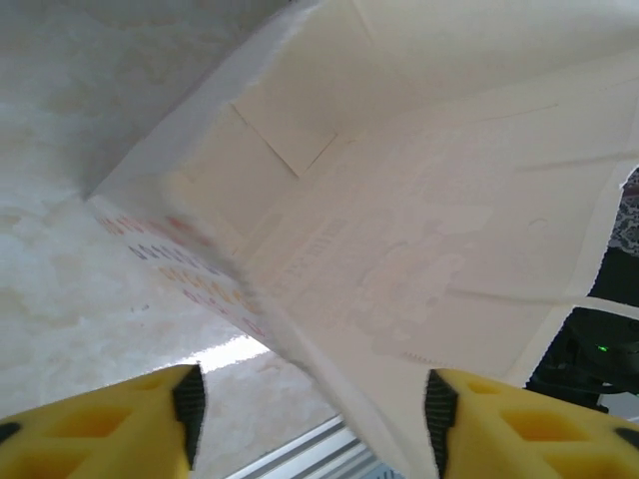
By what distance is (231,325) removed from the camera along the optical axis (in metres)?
0.351

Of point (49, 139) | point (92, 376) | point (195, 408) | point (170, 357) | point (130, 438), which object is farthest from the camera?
point (170, 357)

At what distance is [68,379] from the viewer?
0.286 meters

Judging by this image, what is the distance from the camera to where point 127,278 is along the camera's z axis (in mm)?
303

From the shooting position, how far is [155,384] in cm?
8.0

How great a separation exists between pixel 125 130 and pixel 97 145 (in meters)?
0.023

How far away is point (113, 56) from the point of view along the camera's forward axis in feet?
0.943

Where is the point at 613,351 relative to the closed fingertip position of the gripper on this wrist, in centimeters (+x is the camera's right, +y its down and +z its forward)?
(17.5, 2.9, 13.3)

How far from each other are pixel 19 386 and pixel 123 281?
9.6 centimetres

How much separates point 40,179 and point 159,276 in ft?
0.352

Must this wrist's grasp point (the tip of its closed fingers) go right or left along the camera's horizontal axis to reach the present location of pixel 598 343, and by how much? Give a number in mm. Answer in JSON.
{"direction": "right", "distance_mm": 164}

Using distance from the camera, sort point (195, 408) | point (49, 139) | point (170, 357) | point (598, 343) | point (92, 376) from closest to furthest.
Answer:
point (195, 408) → point (598, 343) → point (49, 139) → point (92, 376) → point (170, 357)

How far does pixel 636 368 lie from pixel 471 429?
0.247 m

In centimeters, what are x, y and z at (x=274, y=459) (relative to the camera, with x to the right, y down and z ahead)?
(-3.8, 21.2, 38.1)

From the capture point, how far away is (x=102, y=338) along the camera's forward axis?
0.296m

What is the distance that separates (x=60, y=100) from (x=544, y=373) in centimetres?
53.5

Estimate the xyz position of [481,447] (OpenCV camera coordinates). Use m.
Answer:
(0.029, 0.035, 0.067)

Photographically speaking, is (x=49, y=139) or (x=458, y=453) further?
(x=49, y=139)

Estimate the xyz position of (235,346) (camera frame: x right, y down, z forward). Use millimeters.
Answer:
(-70, 94, 354)

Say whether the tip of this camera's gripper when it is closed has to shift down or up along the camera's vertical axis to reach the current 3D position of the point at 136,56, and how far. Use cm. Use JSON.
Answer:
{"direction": "up", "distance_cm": 17.6}

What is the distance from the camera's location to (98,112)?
0.285 meters

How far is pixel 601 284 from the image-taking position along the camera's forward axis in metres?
0.230

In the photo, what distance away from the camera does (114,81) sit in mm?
289

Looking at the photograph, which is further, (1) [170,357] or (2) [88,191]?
(1) [170,357]

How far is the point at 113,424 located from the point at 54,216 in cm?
25.5

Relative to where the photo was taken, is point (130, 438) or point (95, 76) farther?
point (95, 76)

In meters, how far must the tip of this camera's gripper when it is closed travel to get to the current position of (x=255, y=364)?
0.289
